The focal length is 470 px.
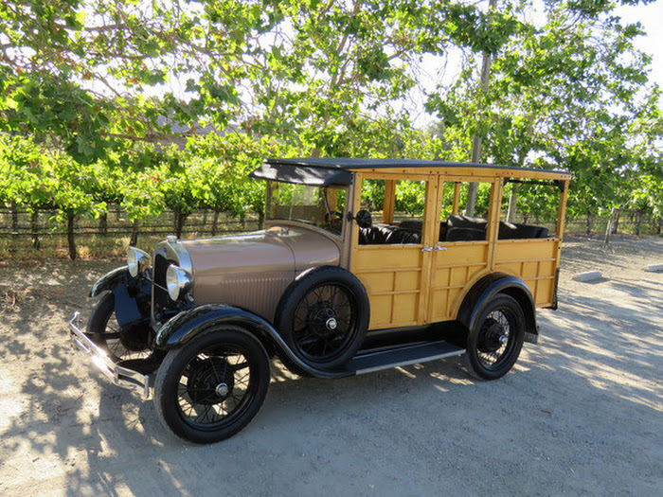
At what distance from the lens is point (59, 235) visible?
10500 millimetres

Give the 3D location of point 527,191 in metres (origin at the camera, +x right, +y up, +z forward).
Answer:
(4.12, 1.20, 9.95)

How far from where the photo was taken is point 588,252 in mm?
16594

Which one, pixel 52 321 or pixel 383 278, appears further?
pixel 52 321

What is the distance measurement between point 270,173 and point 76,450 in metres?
3.00

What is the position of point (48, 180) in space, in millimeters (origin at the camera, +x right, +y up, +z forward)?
(-4601, 1110, 7688)

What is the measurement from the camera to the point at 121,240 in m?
12.1

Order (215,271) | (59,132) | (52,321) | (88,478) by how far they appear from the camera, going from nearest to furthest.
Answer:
1. (88,478)
2. (215,271)
3. (59,132)
4. (52,321)

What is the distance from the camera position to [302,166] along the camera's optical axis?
4.69 meters

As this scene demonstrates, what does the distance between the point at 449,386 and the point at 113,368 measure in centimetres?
328

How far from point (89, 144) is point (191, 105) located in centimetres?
152

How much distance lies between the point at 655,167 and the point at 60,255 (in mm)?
12824

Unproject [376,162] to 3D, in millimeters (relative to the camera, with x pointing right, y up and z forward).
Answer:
(426, 816, 4473)

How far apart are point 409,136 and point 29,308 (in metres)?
7.31

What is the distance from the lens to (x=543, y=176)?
5.21 metres

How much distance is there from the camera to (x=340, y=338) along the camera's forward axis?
4.37 meters

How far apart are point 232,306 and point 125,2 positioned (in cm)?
564

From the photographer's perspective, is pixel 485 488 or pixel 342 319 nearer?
pixel 485 488

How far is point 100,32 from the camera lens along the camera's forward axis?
6.51 metres

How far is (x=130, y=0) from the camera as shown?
699 cm

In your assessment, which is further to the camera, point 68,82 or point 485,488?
point 68,82

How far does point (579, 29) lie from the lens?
1003 centimetres

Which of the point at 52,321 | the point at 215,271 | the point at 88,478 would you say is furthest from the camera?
the point at 52,321
